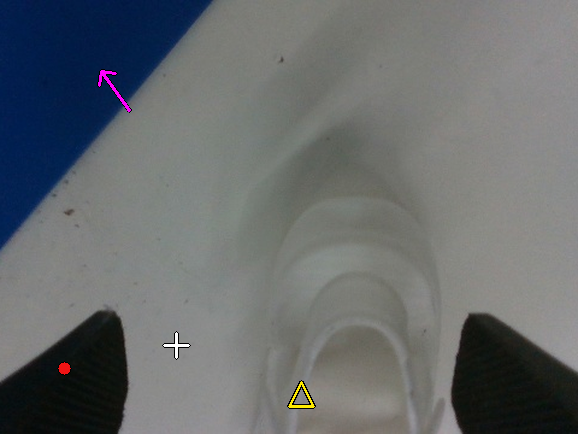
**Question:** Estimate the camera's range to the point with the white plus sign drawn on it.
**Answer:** ~16.9 centimetres.

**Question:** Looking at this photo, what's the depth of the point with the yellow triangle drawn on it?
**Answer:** ~15.6 centimetres.

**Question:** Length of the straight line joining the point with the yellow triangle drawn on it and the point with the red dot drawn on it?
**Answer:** ~8.3 centimetres.

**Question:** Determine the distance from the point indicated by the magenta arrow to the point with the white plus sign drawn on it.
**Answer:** ~8.5 centimetres.

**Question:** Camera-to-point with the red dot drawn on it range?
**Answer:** ~8.9 centimetres.

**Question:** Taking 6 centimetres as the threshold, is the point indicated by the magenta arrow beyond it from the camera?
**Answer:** Yes.

